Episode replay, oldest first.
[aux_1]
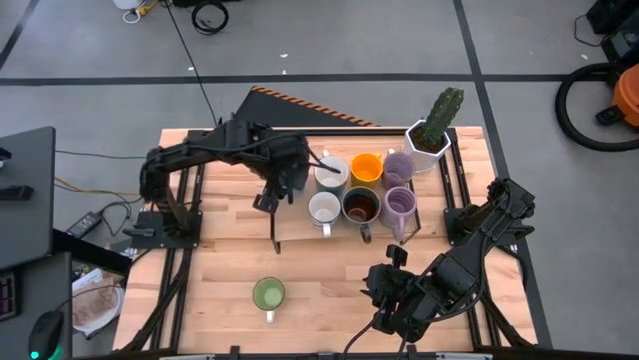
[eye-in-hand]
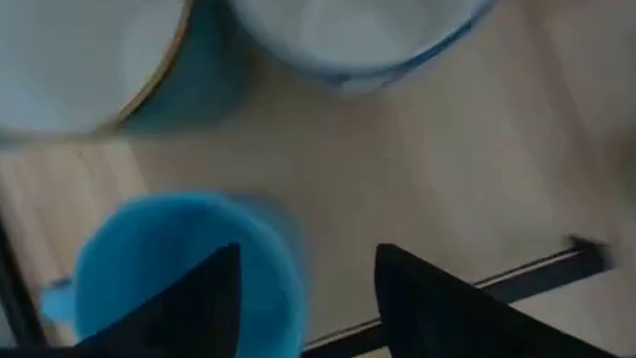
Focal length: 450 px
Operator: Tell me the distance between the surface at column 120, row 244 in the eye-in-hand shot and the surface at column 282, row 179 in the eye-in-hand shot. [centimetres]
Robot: 23.0 centimeters or so.
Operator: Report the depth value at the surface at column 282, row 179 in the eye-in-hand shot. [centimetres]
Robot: The depth is 38.2 centimeters.
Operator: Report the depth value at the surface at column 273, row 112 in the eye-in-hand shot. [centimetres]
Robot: Approximately 38.0 centimeters.
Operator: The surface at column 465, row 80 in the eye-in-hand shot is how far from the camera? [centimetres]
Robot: Roughly 36.9 centimeters from the viewpoint.
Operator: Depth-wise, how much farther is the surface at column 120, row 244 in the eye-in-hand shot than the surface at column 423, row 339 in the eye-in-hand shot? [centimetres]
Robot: 7.5 centimeters farther.
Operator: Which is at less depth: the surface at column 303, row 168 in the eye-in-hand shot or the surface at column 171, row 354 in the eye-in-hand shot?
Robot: I'd say the surface at column 171, row 354 in the eye-in-hand shot.
